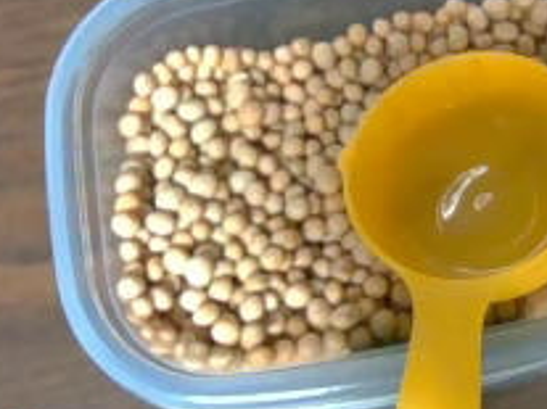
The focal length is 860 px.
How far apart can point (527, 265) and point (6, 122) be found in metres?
0.188

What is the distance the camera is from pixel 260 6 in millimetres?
241

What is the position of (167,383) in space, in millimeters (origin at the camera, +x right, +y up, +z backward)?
(-23, -41, -207)

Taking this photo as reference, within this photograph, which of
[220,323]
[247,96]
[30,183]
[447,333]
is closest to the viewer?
[447,333]

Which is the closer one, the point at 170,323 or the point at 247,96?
the point at 170,323

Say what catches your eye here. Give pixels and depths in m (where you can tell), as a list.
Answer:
- clear tub [236,209]
- yellow scoop [466,236]: 0.224 m

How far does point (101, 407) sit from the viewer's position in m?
0.280

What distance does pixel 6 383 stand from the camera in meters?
0.286

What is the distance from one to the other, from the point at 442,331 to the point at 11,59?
7.46 inches

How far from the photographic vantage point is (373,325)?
22.3 centimetres

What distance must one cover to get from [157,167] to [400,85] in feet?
0.227

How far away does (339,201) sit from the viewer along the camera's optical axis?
240mm

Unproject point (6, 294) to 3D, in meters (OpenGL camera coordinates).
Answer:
(-0.081, -0.028, -0.293)

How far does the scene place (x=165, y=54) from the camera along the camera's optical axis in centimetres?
24.7

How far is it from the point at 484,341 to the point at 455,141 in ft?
0.190

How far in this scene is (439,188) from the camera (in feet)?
0.757

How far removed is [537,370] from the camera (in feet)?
0.662

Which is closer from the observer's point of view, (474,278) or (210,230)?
(474,278)
